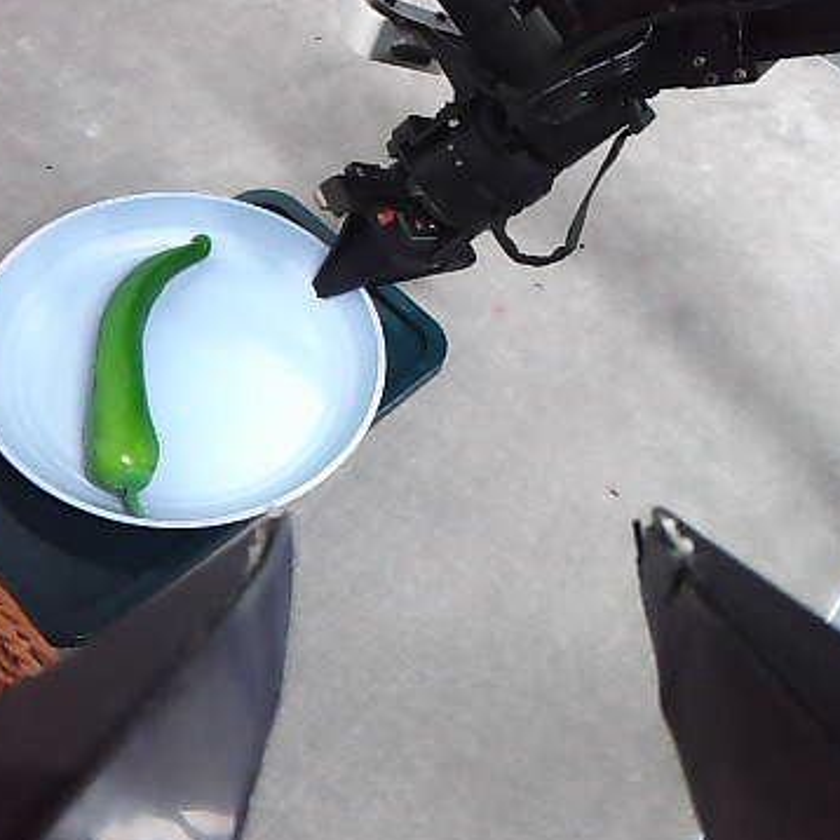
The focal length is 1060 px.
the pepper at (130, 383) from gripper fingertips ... 17.2 inches.
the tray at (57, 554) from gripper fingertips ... 16.1 inches.
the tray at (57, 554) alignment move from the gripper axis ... Left by 7.3 inches; down by 7.5 inches.
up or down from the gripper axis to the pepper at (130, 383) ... Down.
